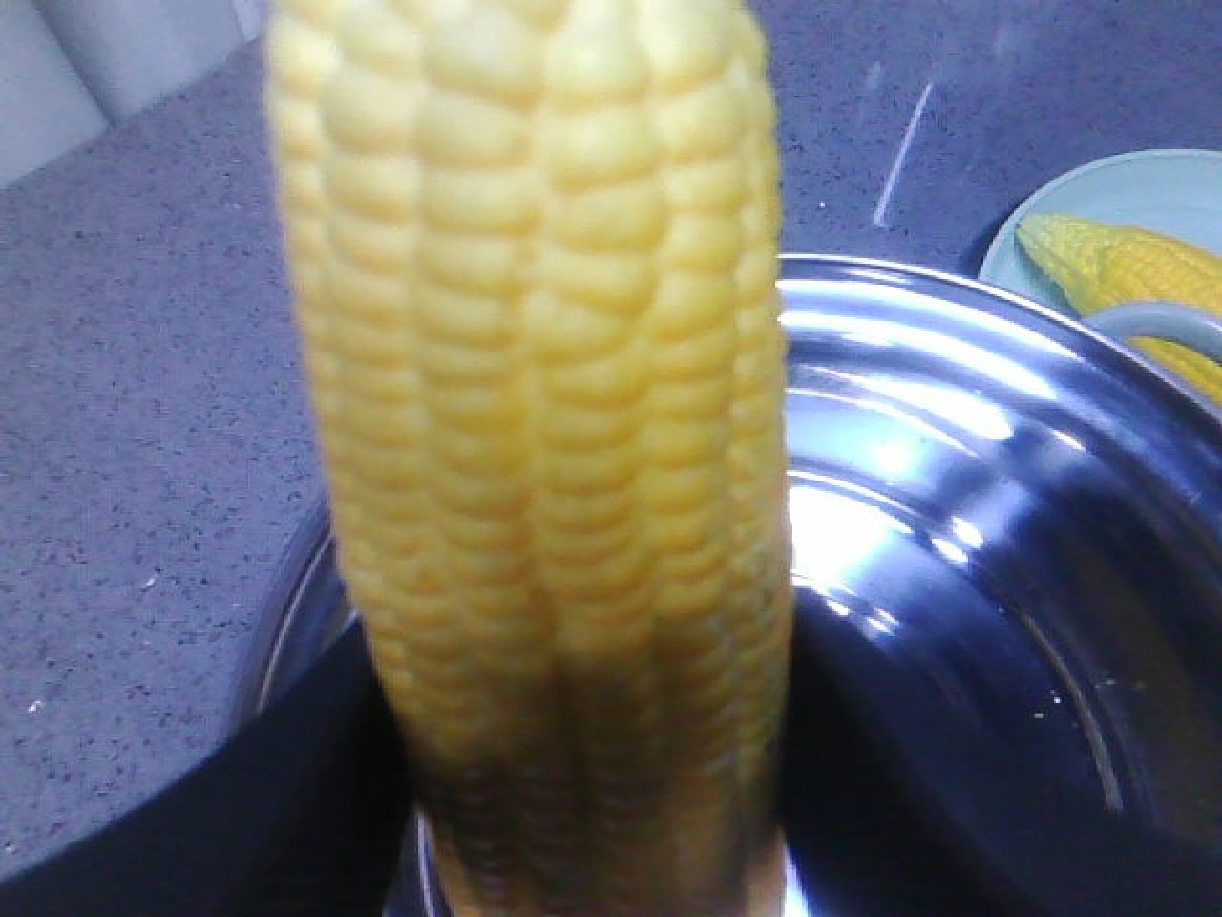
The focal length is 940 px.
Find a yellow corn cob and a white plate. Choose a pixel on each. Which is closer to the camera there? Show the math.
Yellow corn cob: at (527, 186), depth ≈ 6.7 cm
White plate: at (1156, 190), depth ≈ 38.3 cm
Depths: 6.7 < 38.3
Answer: yellow corn cob
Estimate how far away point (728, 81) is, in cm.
7.0
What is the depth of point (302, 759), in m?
0.078
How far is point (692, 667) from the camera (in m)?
0.088
